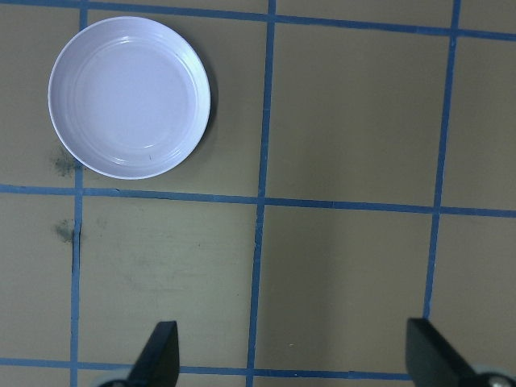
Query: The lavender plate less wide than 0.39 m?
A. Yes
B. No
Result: A.
